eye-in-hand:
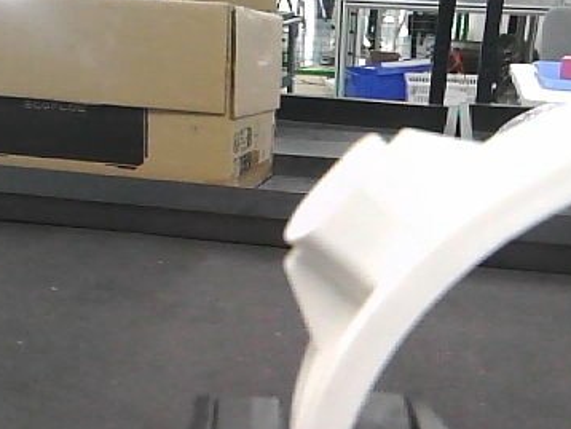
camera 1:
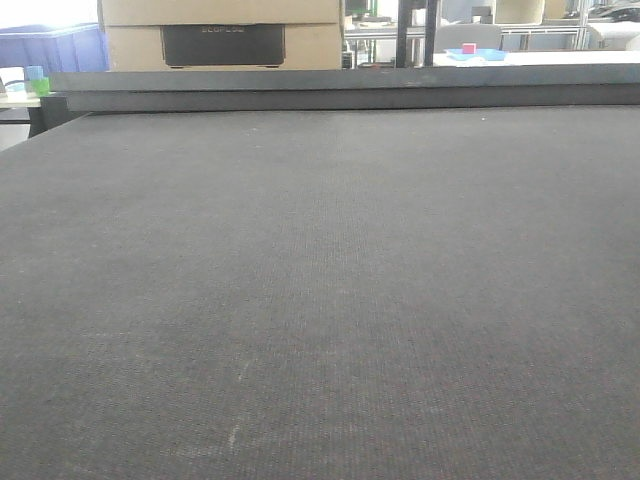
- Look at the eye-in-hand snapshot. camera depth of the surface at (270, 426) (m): 0.098
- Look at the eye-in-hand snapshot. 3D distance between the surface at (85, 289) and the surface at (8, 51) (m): 0.334
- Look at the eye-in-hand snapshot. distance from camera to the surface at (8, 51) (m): 1.005
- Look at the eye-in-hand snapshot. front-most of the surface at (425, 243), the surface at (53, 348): surface at (425, 243)
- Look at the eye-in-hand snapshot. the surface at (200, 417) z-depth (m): 0.101
